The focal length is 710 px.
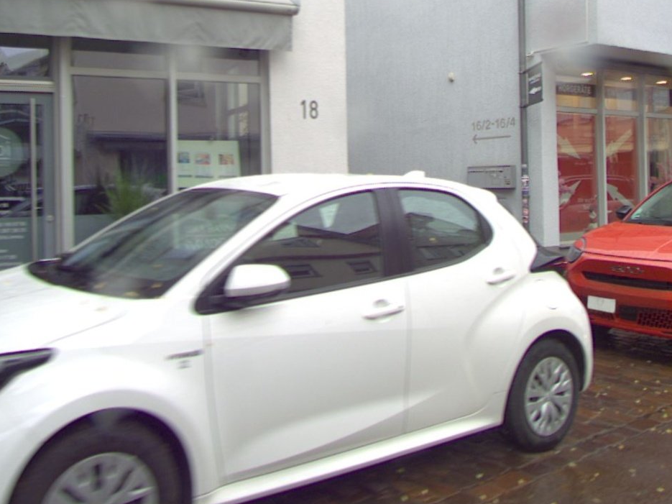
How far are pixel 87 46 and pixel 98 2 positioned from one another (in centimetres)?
120

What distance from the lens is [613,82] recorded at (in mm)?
13316

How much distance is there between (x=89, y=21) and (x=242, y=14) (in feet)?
5.22

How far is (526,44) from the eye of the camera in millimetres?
10655

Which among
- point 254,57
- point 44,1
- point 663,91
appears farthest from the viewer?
point 663,91

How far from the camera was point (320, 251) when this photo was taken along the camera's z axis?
4.29m

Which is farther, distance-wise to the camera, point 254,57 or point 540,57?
point 540,57

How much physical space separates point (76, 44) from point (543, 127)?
22.4 ft

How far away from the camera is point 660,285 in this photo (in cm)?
582

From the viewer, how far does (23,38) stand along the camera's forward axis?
23.3 feet

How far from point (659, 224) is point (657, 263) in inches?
31.1

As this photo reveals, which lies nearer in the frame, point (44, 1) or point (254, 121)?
point (44, 1)

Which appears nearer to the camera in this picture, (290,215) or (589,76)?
(290,215)

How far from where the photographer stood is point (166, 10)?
6750 mm

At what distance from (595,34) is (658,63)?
2.31m

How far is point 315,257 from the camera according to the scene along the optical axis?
4.24 m

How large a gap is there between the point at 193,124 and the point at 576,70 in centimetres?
663

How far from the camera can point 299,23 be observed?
7.72 metres

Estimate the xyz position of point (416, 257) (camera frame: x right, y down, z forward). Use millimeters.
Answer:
(487, 26, 4494)

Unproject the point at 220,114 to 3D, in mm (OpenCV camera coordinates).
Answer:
(-1841, -2094, 11039)

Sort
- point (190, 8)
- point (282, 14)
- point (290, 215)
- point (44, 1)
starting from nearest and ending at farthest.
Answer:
point (290, 215) < point (44, 1) < point (190, 8) < point (282, 14)

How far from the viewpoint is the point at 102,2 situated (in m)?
6.45

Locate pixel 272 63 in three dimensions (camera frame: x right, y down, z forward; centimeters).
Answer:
(-70, -198, 759)
